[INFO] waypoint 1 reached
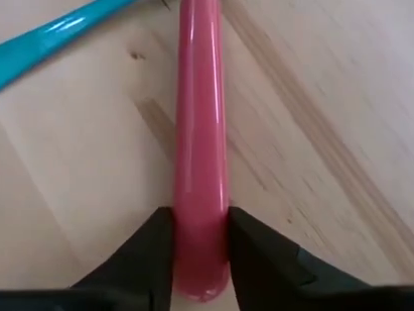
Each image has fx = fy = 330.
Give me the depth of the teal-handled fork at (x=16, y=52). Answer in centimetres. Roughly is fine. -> About 10 cm
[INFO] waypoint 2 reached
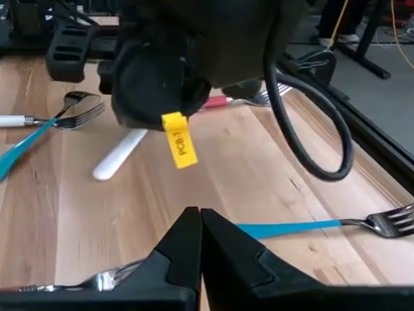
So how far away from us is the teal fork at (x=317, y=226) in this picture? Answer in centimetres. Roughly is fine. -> About 27 cm
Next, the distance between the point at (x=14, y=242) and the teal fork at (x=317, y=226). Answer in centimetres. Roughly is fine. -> About 23 cm
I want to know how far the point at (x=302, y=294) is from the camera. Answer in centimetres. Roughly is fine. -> About 4 cm
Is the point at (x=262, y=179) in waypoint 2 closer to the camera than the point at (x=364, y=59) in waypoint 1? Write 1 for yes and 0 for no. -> 0
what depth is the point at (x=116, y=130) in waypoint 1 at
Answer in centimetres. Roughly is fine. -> About 10 cm
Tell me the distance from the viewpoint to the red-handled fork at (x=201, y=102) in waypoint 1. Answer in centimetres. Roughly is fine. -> About 9 cm
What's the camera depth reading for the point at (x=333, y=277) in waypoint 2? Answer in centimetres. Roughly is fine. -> About 24 cm
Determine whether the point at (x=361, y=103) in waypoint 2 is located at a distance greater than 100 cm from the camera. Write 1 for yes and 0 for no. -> 1
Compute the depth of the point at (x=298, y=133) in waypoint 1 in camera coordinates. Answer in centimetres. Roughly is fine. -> About 10 cm
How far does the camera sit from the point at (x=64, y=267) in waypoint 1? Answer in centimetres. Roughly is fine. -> About 10 cm
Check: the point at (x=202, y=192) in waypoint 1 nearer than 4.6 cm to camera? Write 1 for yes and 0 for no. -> 0
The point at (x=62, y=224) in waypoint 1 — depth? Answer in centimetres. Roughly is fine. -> About 10 cm
